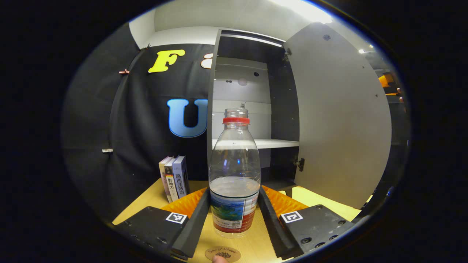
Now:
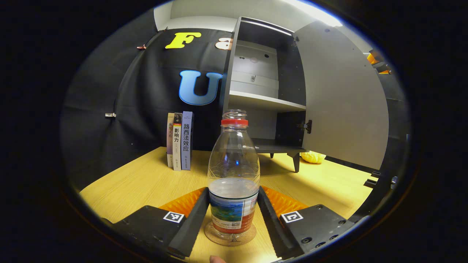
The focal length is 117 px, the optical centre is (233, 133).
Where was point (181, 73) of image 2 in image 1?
[168, 102]
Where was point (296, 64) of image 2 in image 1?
[289, 85]
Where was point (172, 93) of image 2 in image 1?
[162, 125]
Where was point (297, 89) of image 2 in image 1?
[290, 118]
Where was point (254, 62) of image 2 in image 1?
[243, 85]
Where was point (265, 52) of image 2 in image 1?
[254, 70]
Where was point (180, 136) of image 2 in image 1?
[174, 183]
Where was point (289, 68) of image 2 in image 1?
[281, 89]
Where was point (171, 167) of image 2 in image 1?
hidden
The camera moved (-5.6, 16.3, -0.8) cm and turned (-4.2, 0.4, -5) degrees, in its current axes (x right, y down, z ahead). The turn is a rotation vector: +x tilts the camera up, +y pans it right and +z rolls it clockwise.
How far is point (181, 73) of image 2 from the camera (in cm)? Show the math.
Match in image 1: (168, 102)
Lens distortion: too large to triangulate
Estimated depth ≈ 67.6 cm
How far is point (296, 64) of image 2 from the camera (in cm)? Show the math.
Match in image 1: (289, 85)
Lens distortion: too large to triangulate
Estimated depth ≈ 46.1 cm
